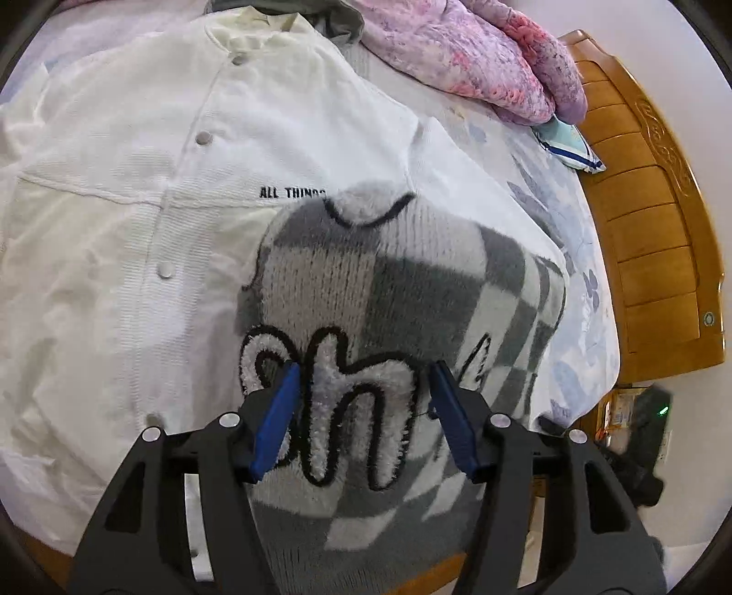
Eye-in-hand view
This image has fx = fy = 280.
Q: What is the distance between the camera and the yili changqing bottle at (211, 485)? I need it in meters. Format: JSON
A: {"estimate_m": null}
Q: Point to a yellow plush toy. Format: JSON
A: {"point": null}
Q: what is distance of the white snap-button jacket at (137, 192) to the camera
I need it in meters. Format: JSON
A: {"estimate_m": 0.165}
